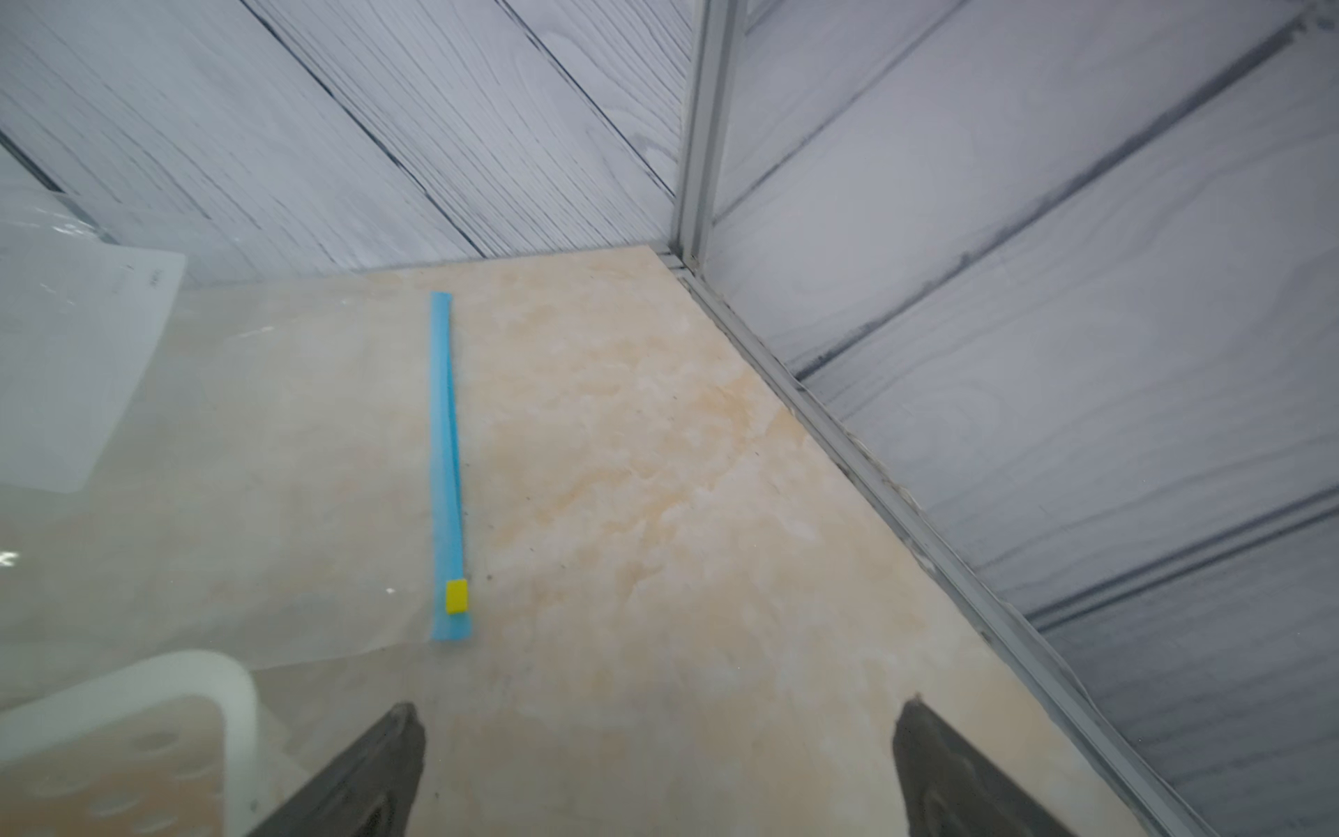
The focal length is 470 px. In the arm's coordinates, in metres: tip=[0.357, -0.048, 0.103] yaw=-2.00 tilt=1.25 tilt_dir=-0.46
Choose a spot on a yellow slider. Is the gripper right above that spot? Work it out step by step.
Yellow slider: at (456, 595)
Going straight down, the gripper lands at: (634, 806)
Offset right in the picture ≈ -0.078 m
Offset up in the picture ≈ 0.064 m
Picture right, in the arm's axes = (cos(yaw), sin(yaw)) = (cos(-2.00), sin(-2.00)) = (-0.416, -0.909)
Picture up, in the arm's axes = (-sin(yaw), cos(yaw)) = (0.909, -0.416)
Move = offset right × picture right + offset up × picture up = -0.078 × (-0.416, -0.909) + 0.064 × (0.909, -0.416) = (0.091, 0.044) m
Goal = tip + move = (0.357, -0.048) + (0.091, 0.044) = (0.448, -0.004) m
Distance to move = √(0.091² + 0.044²) = 0.101 m
Lined up (within 0.02 m)? 0.101 ≥ 0.02, so no
